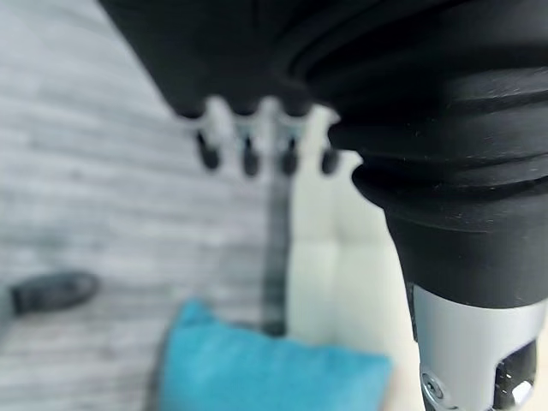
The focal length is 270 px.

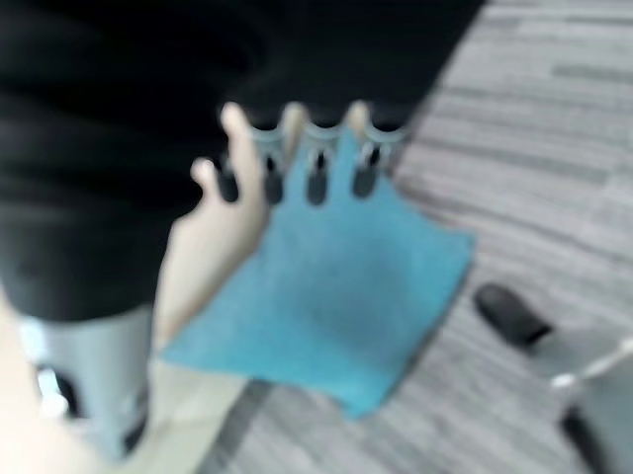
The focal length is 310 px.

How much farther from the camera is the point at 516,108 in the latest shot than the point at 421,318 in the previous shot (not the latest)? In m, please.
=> 0.540 meters
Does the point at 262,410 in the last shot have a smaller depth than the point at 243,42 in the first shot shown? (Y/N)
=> N
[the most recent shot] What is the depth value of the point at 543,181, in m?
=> 0.560 meters
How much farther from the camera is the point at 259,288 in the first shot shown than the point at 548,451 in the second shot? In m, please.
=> 0.199 meters
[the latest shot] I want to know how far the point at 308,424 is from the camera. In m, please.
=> 0.661 meters
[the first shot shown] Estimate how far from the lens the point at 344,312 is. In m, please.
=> 0.461 meters
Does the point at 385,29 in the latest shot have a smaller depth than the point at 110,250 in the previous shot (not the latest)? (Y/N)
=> Y
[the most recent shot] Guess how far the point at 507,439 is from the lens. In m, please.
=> 0.484 meters
